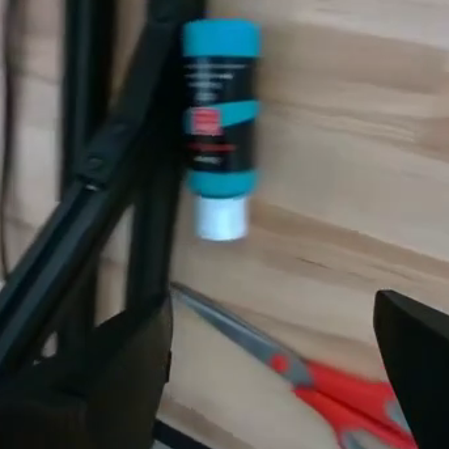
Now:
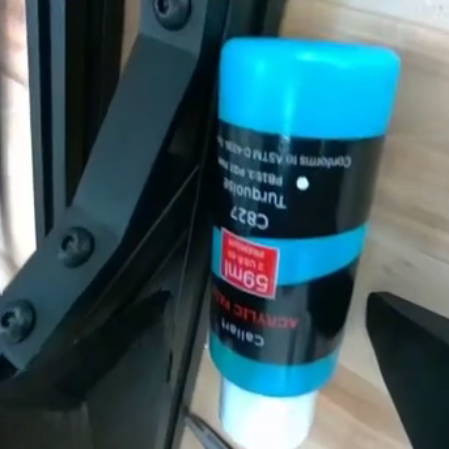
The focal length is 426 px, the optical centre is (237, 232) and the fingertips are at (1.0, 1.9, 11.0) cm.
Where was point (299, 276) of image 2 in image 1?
[230, 118]
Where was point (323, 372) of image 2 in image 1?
[250, 180]
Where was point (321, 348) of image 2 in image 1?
[245, 159]
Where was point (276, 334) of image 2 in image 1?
[224, 150]
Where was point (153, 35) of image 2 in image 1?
[155, 20]
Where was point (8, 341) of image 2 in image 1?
[91, 172]
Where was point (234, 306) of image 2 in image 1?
[202, 146]
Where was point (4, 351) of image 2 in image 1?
[88, 180]
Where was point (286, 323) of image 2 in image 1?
[228, 143]
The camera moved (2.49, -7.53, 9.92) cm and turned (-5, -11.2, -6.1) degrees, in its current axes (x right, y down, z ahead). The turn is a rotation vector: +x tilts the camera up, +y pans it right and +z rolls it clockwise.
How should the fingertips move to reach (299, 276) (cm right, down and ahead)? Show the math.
In image 1: (230, 118)
Lens distortion: small
Without the rotation = (230, 118) rotated by (5, 11.2, 6.1) degrees = (330, 79)
Parallax in y = 79 − 276 = -197 px
Pixels from centre = 79 − 232 = -153 px
Depth = (focal length × move down − pixels from centre × move ahead) ÷ parallax = (426 × (-7.53) − (-153) × 9.92) ÷ (-197) = (-3207.78 − (-1517.76)) ÷ (-197) = -1690.02 ÷ (-197) = 8.6 cm
Right of the camera = (x − centre x) × depth ÷ focal length = (299 − 237) × 8.6 ÷ 426 = 1.3 cm
Down from the camera = (y − centre y) × depth ÷ focal length = (276 − 232) × 8.6 ÷ 426 = 0.9 cm
From the fingertips = (right, down, depth) − fingertips = (1.3, 0.9, 8.6) − (1.0, 1.9, 11.0) = (0.3, -1.0, -2.4) cm
Would closing now pinch that exact spot? maybe
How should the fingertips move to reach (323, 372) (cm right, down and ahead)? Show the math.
In image 1: (250, 180)
Lens distortion: small
Without the rotation = (250, 180) rotated by (5, 11.2, 6.1) degrees = (343, 146)
Parallax in y = 146 − 372 = -226 px
Pixels from centre = 146 − 232 = -86 px
Depth = (focal length × move down − pixels from centre × move ahead) ÷ parallax = (426 × (-7.53) − (-86) × 9.92) ÷ (-226) = (-3207.78 − (-853.12)) ÷ (-226) = -2354.66 ÷ (-226) = 10.4 cm
Right of the camera = (x − centre x) × depth ÷ focal length = (323 − 237) × 10.4 ÷ 426 = 2.1 cm
Down from the camera = (y − centre y) × depth ÷ focal length = (372 − 232) × 10.4 ÷ 426 = 3.4 cm
From the fingertips = (right, down, depth) − fingertips = (2.1, 3.4, 10.4) − (1.0, 1.9, 11.0) = (1.1, 1.5, -0.6) cm
Would closing now pinch that exact spot? maybe
